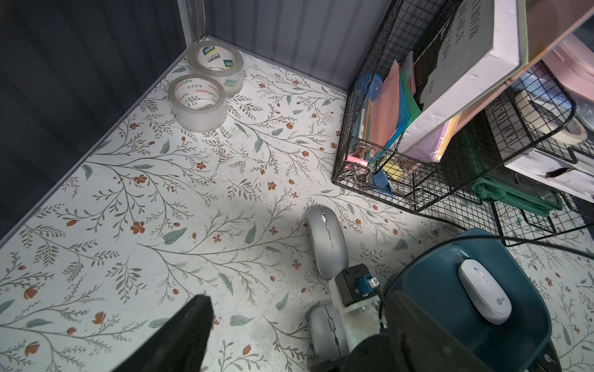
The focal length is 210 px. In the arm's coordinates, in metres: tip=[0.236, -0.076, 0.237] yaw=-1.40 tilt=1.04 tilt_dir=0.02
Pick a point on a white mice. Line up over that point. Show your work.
White mice: at (485, 292)
Where the gripper would land: (255, 315)
Offset right in the picture: about 0.381 m
Offset up in the picture: about 0.032 m
Picture right, in the arm's axes = (cos(yaw), sin(yaw)) = (cos(-1.40), sin(-1.40)) = (0.170, -0.985)
Picture up, in the arm's axes = (-sin(yaw), cos(yaw)) = (0.985, 0.170)
Move = offset right * picture right + offset up * picture up = 0.381 * (0.170, -0.985) + 0.032 * (0.985, 0.170) = (0.096, -0.370) m
Target = tip + move = (0.236, -0.076) + (0.096, -0.370) = (0.332, -0.446) m
Distance to move = sqrt(0.096^2 + (-0.370)^2) = 0.382 m
Lined up already (within 0.02 m)? 0.382 >= 0.02, so no
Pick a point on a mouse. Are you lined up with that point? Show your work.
Mouse: at (329, 243)
Where the gripper would land: (255, 315)
Offset right in the picture: about 0.104 m
Offset up in the picture: about 0.093 m
Picture right, in the arm's axes = (cos(yaw), sin(yaw)) = (cos(-1.40), sin(-1.40)) = (0.170, -0.985)
Picture up, in the arm's axes = (-sin(yaw), cos(yaw)) = (0.985, 0.170)
Move = offset right * picture right + offset up * picture up = 0.104 * (0.170, -0.985) + 0.093 * (0.985, 0.170) = (0.109, -0.087) m
Target = tip + move = (0.236, -0.076) + (0.109, -0.087) = (0.345, -0.163) m
Distance to move = sqrt(0.109^2 + (-0.087)^2) = 0.139 m
Lined up (within 0.02 m)? 0.139 >= 0.02, so no
